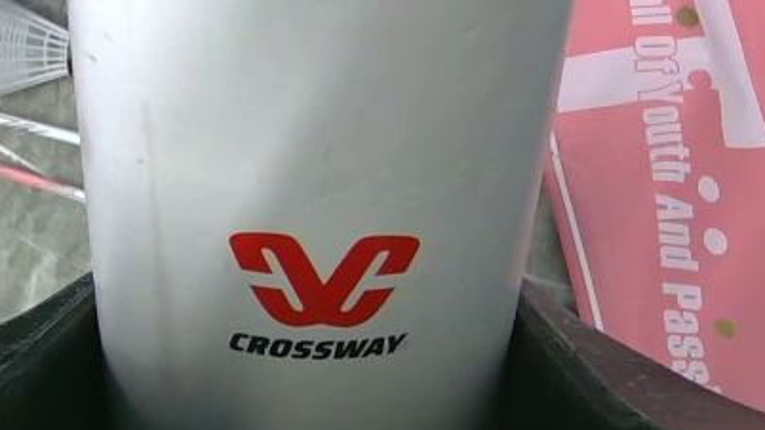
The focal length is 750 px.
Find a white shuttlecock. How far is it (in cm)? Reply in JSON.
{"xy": [12, 50], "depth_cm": 45.0}
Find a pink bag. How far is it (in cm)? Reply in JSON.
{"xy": [710, 168], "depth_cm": 33.4}
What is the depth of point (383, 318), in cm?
8.8
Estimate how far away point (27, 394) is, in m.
0.09
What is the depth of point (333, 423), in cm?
9.2
